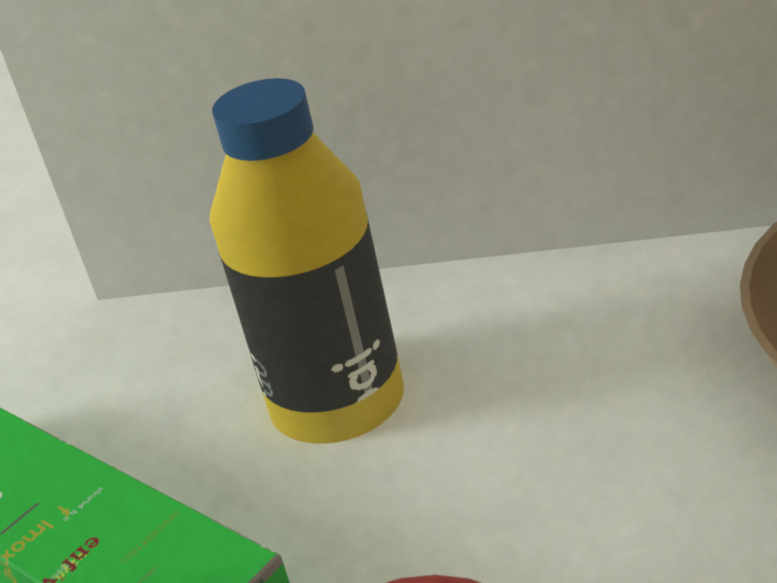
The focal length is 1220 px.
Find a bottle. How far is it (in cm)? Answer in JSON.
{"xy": [302, 268], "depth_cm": 39.2}
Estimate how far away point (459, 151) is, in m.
0.48
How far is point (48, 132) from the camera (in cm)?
48.9
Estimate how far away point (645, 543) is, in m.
0.37
